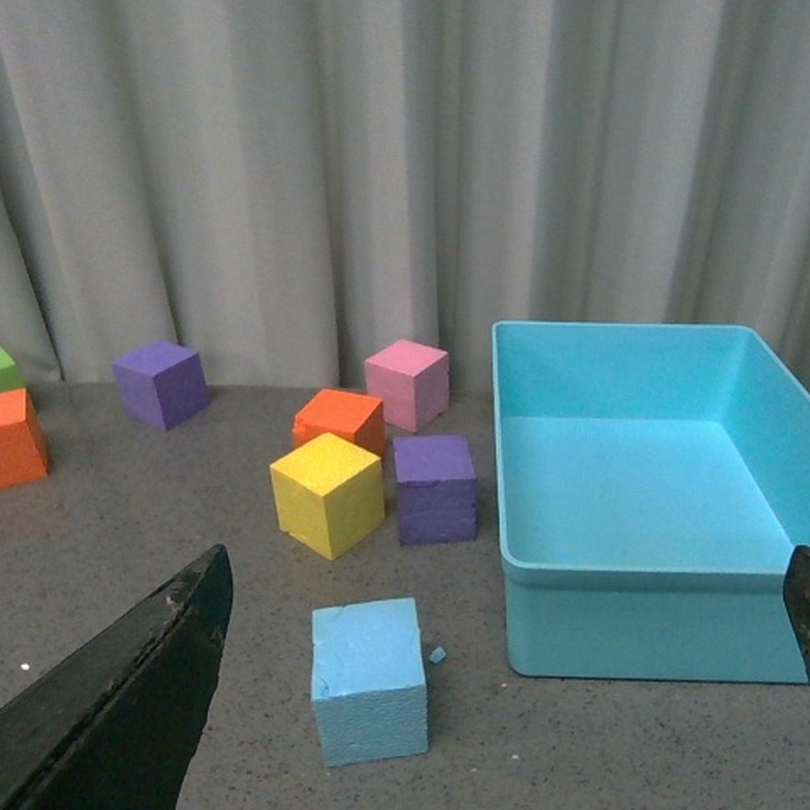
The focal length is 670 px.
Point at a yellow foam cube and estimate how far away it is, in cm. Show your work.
Location: (328, 481)
Edges: (302, 447), (359, 541)
Size in pixels = √((359 − 302)² + (541 − 447)²) = 110 px
Physical size ≈ 8.3 cm
Distance from the camera = focal length × physical size / size in pixels = 670 × 8.3 / 110 = 50.6 cm
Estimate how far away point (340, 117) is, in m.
0.633
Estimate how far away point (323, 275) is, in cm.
69.3
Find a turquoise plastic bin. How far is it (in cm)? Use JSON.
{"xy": [669, 463], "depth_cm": 60.1}
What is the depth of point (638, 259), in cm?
67.8
